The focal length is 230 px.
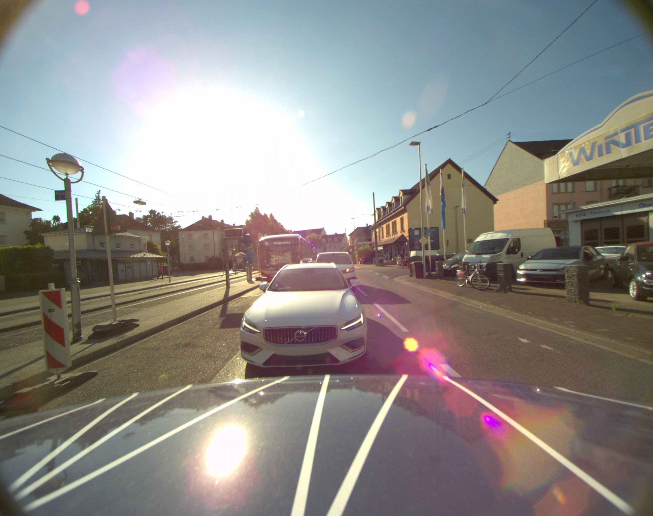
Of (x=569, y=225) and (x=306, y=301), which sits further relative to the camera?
(x=569, y=225)

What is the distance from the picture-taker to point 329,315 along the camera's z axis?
3231mm

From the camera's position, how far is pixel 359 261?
139 ft

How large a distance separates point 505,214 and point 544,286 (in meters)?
34.4

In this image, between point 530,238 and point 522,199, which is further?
point 522,199

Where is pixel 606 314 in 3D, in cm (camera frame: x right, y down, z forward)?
(663, 129, 546)

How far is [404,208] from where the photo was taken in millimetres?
28638

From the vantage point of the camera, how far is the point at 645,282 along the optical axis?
5.67 metres

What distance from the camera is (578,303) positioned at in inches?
229

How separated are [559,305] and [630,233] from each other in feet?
62.6

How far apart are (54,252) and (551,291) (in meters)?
34.5

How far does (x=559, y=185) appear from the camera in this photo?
7427 mm

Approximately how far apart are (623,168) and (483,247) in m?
5.90

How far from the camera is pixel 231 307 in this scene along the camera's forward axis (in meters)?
8.54

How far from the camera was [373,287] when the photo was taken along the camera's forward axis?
12.2 m

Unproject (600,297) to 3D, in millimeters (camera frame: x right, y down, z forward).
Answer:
(8394, 1128, 7047)

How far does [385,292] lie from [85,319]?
11388 millimetres

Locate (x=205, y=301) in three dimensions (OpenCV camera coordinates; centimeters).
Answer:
(-490, 166, 923)

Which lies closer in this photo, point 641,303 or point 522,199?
point 641,303

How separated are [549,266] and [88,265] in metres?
36.8

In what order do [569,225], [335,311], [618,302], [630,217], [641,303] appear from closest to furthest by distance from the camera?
[335,311], [641,303], [618,302], [630,217], [569,225]

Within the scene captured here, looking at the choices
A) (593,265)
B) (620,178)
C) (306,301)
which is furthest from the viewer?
(593,265)

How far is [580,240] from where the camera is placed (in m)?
16.5
